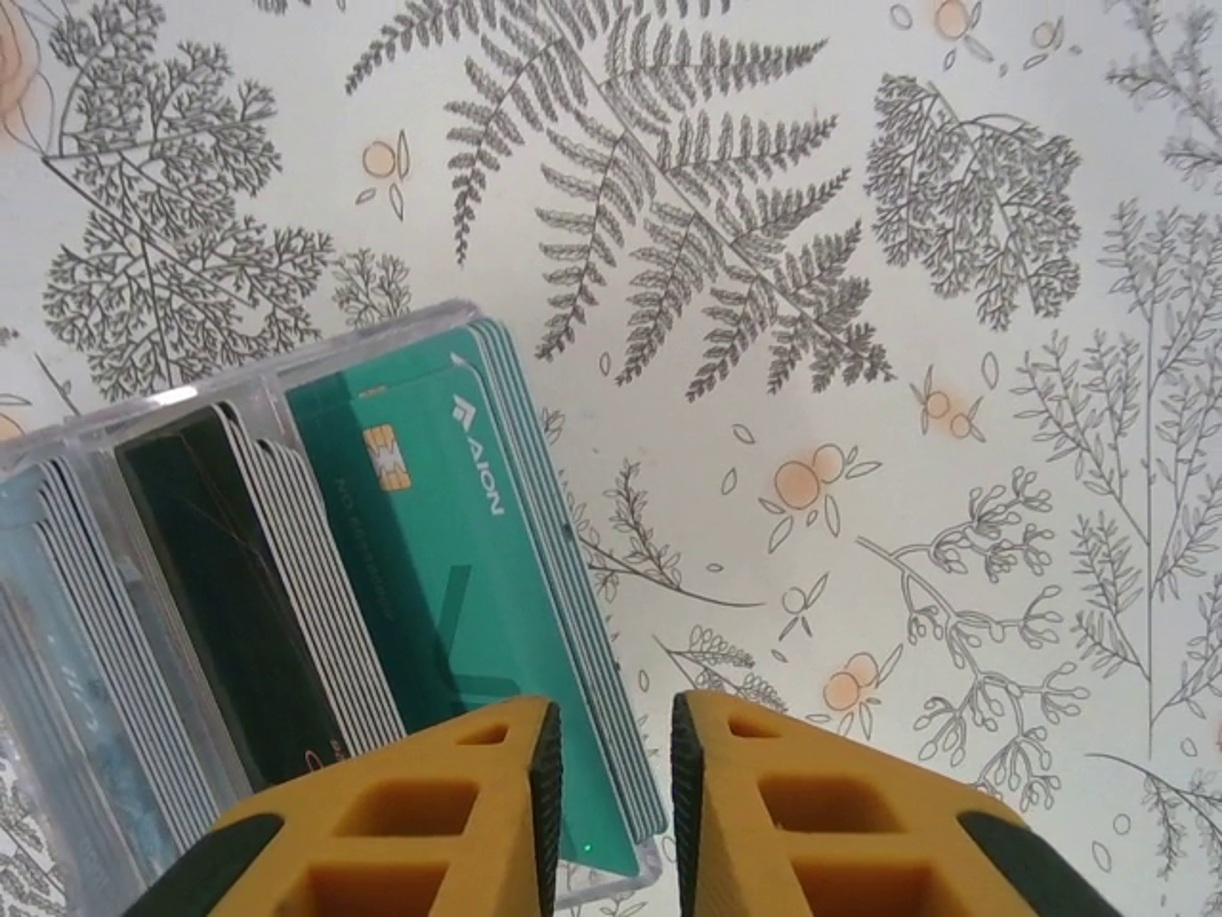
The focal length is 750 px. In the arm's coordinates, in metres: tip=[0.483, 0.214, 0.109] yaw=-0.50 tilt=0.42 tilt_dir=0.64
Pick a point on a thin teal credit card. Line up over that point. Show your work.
Thin teal credit card: at (426, 514)
Spot straight below the gripper: (591, 670)
Gap right in the image ≈ -0.024 m
Gap up in the image ≈ 0.023 m
Image right, in the arm's axes = (cos(yaw), sin(yaw)) = (cos(-0.50), sin(-0.50)) = (0.878, -0.479)
Image up, in the arm's axes = (-sin(yaw), cos(yaw)) = (0.479, 0.878)
Move = gap right · image right + gap up · image up = -0.024 · (0.878, -0.479) + 0.023 · (0.479, 0.878) = (-0.010, 0.032) m
New position = tip + move = (0.483, 0.214) + (-0.010, 0.032) = (0.473, 0.246) m
Distance to move = √((-0.010)² + 0.032²) = 0.034 m
Lined up before the move (within 0.02 m)? 0.034 ≥ 0.02, so no
